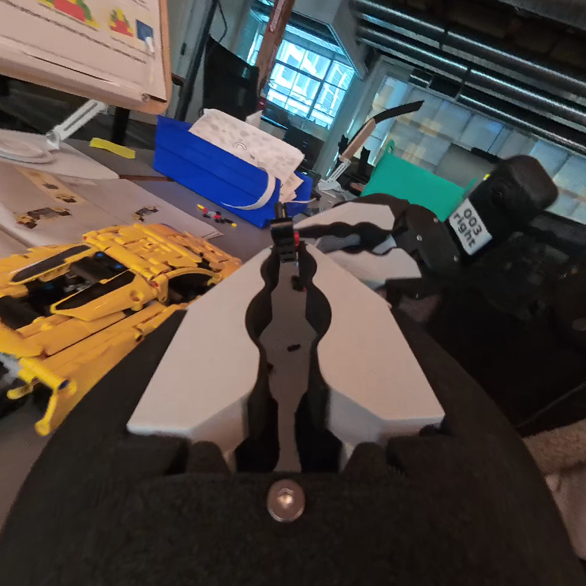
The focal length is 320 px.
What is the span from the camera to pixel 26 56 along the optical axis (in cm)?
31.0

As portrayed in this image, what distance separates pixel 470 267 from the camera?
288 mm

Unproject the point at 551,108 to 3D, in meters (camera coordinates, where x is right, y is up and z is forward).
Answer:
(3.962, 2.823, 4.725)

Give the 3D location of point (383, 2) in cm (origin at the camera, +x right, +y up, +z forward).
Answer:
(137.6, 435.2, 457.5)

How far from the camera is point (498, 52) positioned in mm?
4256

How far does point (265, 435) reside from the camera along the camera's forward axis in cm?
23.1

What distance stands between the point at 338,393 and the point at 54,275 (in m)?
0.203

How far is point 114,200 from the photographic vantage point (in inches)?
17.43

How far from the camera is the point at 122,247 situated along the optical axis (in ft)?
0.759

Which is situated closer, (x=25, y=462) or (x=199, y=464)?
(x=199, y=464)

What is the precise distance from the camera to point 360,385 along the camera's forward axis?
0.073m

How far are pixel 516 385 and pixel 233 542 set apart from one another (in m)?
0.336

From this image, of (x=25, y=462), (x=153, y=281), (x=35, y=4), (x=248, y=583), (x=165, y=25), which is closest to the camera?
(x=248, y=583)

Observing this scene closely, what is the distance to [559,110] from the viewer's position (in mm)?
4702

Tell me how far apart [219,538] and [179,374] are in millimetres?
37

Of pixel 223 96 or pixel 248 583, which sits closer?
pixel 248 583

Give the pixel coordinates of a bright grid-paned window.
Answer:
(304, 78)

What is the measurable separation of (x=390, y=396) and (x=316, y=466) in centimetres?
18.2
